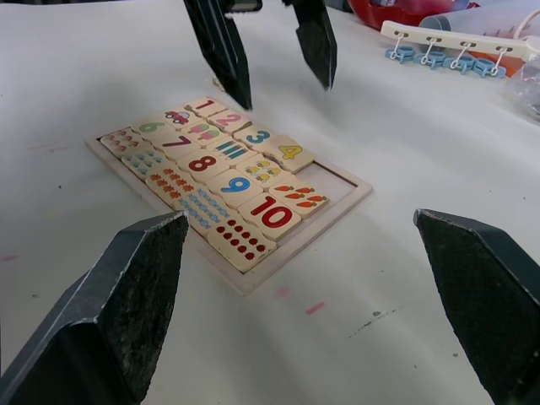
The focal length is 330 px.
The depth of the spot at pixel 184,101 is 33.3 cm.
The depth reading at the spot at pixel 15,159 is 25.4 cm.
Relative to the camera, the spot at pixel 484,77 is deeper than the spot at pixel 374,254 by 21.3 cm.
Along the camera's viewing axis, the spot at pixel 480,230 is 7.4 cm out.
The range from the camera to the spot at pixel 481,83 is 39.3 cm.
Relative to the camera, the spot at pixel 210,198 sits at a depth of 22.1 cm.
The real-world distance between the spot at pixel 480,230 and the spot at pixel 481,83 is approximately 41.0 cm.
